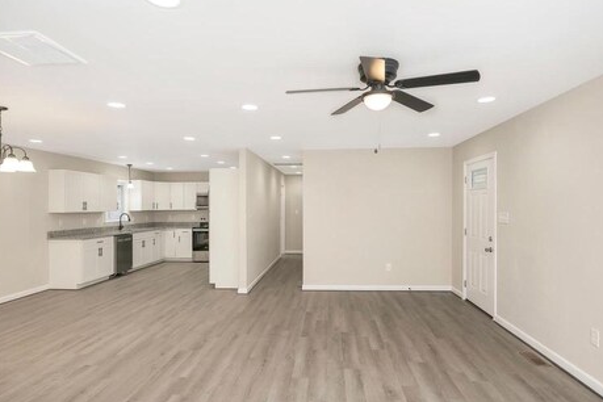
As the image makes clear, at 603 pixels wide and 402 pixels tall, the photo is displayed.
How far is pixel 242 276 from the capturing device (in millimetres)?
5989

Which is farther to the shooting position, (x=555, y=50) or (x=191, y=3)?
(x=555, y=50)

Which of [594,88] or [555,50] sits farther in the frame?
[594,88]

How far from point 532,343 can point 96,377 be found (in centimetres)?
429

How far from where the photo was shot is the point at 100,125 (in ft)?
14.4

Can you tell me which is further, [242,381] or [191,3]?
[242,381]

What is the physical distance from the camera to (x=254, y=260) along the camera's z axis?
21.4 feet

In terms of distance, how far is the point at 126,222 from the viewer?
890 cm

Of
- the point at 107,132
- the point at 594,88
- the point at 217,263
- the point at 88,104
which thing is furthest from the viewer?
the point at 217,263

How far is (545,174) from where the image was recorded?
340cm

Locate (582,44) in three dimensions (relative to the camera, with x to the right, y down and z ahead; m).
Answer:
(1.82, -1.01, 2.25)

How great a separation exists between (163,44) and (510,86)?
282cm

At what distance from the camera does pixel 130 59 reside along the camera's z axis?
2508 mm

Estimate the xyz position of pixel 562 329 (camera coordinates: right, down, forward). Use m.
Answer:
(2.43, 1.20, 3.06)

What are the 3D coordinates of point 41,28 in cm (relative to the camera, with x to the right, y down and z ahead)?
(-153, -100, 209)

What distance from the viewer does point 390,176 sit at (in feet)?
20.2

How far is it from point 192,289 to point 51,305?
6.89 feet

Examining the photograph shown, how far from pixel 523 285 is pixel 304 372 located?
2.64 metres

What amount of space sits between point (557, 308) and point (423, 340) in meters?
1.32

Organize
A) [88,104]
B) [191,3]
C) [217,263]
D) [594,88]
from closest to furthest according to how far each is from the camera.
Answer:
1. [191,3]
2. [594,88]
3. [88,104]
4. [217,263]

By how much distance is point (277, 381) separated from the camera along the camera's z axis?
2814 mm

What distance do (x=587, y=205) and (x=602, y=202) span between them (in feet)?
0.50

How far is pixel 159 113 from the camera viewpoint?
3.90m
